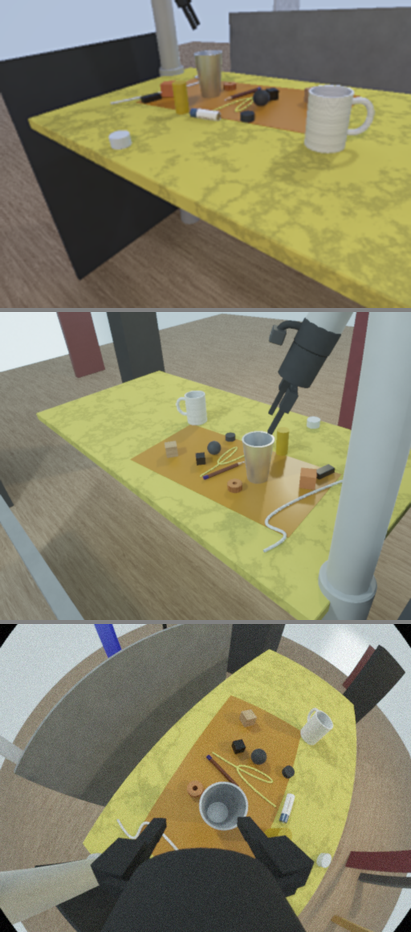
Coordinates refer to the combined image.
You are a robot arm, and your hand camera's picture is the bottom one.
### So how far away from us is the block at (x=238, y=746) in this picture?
35.1 centimeters

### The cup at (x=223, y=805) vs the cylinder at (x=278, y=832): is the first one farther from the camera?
yes

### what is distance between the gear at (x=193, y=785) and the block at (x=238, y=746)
14.3 centimeters

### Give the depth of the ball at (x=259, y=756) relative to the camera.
33.1 centimeters

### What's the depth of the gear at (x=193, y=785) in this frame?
33.0 centimeters

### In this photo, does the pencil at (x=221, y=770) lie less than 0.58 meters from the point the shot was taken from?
yes

